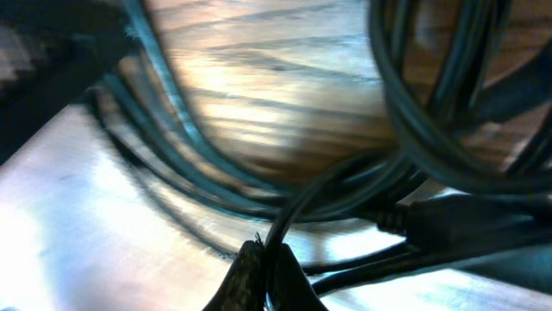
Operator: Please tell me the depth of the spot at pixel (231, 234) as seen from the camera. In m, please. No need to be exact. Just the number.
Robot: 0.13
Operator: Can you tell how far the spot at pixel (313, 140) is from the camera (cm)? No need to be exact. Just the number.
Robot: 9
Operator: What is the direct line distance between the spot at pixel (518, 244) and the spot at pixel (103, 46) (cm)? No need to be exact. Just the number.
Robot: 13
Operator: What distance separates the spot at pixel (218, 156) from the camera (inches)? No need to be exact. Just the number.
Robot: 5
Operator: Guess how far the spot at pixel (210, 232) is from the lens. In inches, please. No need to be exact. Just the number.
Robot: 6
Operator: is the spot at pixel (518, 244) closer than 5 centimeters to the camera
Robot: No.
